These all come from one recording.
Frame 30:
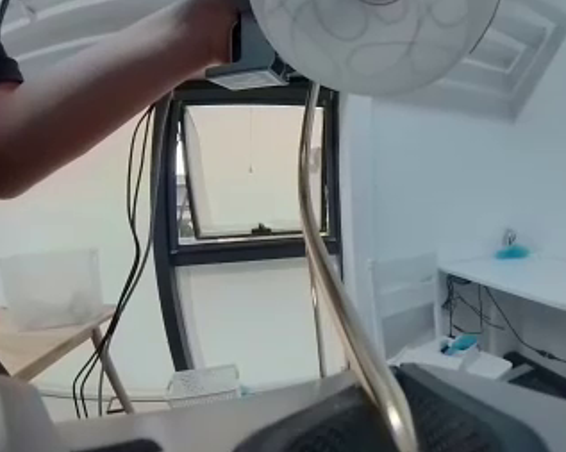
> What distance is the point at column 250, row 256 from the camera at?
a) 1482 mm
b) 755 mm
a
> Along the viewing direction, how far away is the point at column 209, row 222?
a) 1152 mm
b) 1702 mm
b
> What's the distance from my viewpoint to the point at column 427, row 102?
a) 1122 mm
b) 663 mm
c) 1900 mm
a
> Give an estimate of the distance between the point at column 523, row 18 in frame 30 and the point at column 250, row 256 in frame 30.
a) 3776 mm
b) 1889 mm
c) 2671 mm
b
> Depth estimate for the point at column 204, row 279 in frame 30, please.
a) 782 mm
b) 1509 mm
b
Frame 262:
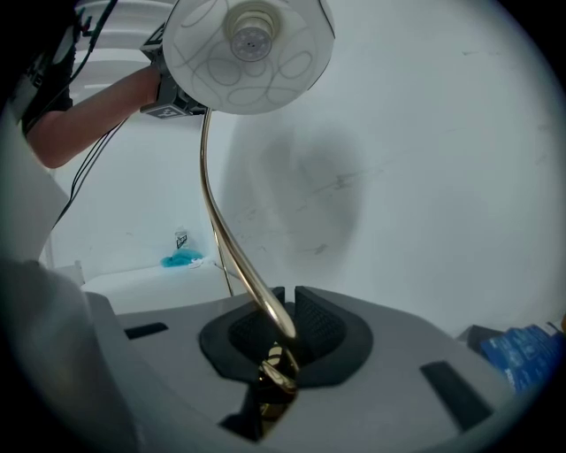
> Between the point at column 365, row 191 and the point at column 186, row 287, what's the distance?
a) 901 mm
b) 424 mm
b
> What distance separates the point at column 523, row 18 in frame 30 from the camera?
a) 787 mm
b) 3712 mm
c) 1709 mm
a
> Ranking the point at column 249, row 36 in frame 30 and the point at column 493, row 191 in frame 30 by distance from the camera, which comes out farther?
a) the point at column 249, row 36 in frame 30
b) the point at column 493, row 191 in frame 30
b
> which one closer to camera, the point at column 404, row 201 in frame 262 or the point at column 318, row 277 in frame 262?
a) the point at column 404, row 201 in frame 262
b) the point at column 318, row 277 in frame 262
a
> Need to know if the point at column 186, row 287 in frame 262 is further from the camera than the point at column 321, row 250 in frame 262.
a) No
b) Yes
b
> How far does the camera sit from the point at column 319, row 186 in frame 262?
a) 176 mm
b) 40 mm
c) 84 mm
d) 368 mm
a
